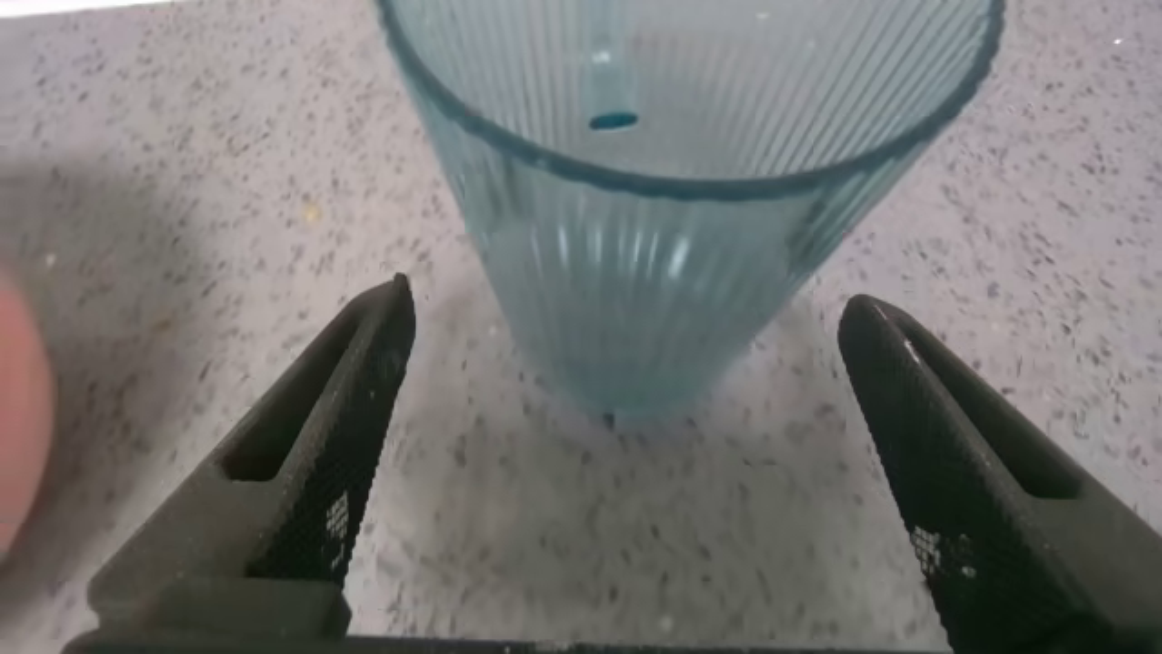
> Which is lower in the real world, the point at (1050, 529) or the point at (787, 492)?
the point at (787, 492)
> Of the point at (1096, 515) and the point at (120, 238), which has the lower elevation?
the point at (120, 238)
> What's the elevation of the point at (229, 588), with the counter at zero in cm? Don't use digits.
nine centimetres
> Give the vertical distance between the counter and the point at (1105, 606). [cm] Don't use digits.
nine centimetres
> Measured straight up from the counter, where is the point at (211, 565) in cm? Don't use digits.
nine centimetres
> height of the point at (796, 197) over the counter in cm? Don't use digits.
eleven centimetres
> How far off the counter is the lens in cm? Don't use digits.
sixteen centimetres
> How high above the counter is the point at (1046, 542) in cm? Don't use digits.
eight centimetres
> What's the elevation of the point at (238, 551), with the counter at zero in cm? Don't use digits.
nine centimetres
